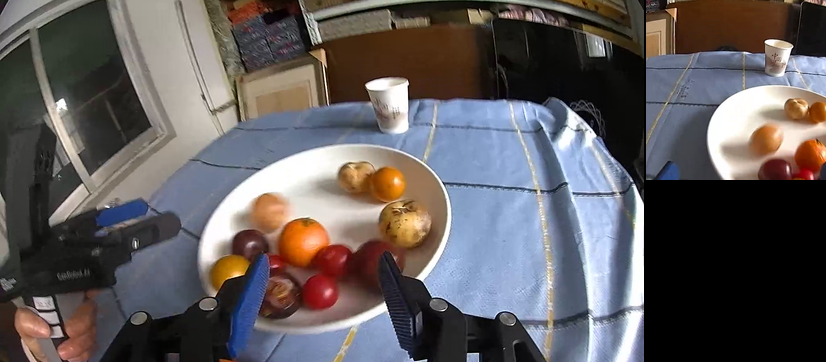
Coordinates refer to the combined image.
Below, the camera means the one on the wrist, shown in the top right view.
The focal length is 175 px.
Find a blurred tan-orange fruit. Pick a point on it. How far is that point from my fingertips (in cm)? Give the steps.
Where the fingertips would meet: at (749, 160), depth ≈ 13.1 cm
Blurred tan-orange fruit: at (767, 139), depth ≈ 22.3 cm
Ahead = object depth − fingertip depth = 22.3 − 13.1 = 9.2 cm
Right of the fingertips ≈ 2.3 cm
Down from the fingertips ≈ -0.3 cm
Distance = √(ahead² + right² + down²) = √(9.2² + 2.3² + (-0.3)²) = 9.5 cm
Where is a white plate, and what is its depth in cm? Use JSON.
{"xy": [723, 124], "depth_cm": 26.1}
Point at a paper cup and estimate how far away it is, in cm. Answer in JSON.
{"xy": [777, 61], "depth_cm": 41.6}
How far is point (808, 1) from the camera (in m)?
1.056
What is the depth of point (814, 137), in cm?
28.0
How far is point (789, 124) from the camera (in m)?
0.299
